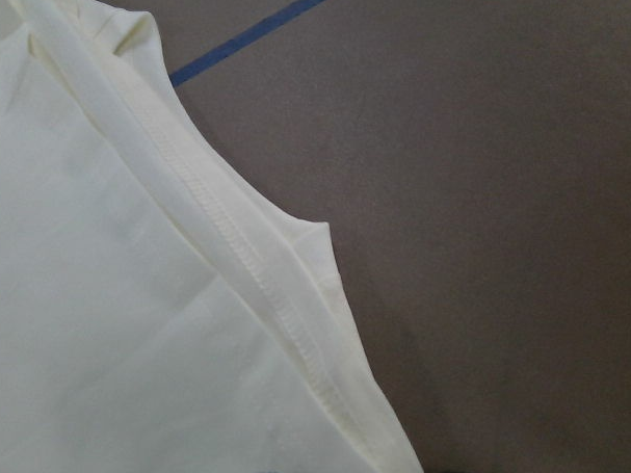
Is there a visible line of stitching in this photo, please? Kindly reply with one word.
Yes
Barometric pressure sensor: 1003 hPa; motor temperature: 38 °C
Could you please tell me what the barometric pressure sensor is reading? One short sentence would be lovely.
The barometric pressure sensor reads 1003 hPa.
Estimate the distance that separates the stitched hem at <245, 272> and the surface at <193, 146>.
0.068 metres
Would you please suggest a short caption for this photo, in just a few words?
Pale fabric on a brown surface
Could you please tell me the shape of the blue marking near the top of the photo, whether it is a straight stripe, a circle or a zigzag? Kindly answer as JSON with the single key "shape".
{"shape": "straight stripe"}
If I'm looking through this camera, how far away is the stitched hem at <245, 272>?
0.184 metres
